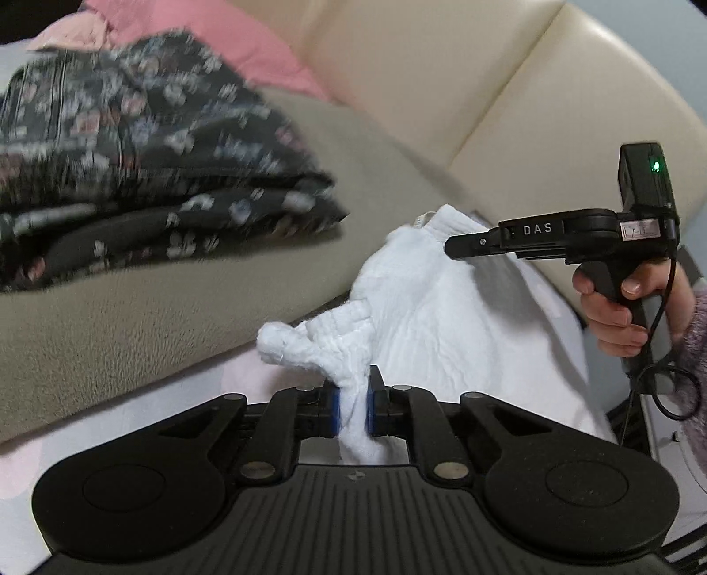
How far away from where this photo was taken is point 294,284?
19.9cm

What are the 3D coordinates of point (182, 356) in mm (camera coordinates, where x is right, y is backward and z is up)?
(-84, -142, -29)

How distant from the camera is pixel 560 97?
17.73 inches

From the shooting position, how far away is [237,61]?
409mm

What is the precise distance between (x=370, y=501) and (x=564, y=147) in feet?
2.211

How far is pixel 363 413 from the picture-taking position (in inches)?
4.83

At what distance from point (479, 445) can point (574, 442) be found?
0.082 ft

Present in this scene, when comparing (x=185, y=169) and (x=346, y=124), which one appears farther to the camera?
(x=346, y=124)

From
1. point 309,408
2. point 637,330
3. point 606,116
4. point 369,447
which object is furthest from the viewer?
point 606,116

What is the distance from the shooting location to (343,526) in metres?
0.046

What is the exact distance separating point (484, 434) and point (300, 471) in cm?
4.6

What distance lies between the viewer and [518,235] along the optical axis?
0.206m

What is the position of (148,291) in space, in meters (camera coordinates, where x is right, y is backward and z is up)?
(-0.096, -0.131, 0.003)

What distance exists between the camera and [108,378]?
0.111 meters

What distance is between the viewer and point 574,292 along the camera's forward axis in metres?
0.595

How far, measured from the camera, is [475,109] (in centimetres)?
54.9

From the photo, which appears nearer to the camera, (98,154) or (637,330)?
(98,154)

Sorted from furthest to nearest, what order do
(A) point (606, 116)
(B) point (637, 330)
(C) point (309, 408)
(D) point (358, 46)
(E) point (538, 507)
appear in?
(D) point (358, 46) > (A) point (606, 116) > (B) point (637, 330) > (C) point (309, 408) > (E) point (538, 507)

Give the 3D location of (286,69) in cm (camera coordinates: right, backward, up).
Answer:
(-13.1, -50.4, 42.9)

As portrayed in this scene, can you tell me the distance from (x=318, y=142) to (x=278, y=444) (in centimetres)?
29.7

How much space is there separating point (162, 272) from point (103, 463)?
0.357 feet

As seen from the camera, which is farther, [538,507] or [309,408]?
[309,408]

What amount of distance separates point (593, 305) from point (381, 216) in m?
0.193
